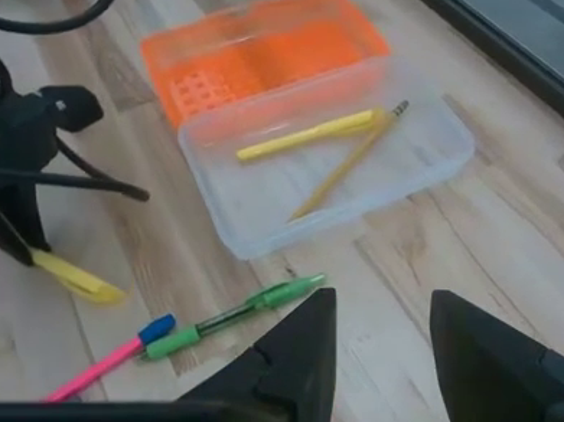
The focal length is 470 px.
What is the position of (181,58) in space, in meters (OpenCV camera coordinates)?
(-0.100, -0.154, 0.495)

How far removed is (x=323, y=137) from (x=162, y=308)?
7.83 inches

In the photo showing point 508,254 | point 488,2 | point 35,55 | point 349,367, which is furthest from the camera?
point 488,2

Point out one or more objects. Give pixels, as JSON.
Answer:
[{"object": "clear tray", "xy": [354, 180]}]

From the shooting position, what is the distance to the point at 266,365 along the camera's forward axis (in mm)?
69

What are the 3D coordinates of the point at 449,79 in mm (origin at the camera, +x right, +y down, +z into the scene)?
(169, -132, 460)

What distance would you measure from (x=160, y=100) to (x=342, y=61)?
182 millimetres

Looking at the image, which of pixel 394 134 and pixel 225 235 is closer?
pixel 225 235

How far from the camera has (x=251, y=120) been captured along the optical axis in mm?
420

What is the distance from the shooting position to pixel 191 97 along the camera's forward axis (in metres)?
0.467

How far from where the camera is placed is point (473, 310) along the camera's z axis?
88 millimetres

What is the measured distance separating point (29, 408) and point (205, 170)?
38.2cm

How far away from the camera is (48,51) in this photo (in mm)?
530

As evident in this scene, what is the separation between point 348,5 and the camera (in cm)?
49.2

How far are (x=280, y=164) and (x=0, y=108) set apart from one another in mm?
199

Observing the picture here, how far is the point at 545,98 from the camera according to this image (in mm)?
431

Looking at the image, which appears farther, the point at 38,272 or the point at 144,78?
the point at 144,78

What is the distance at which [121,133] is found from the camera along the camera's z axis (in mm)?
453
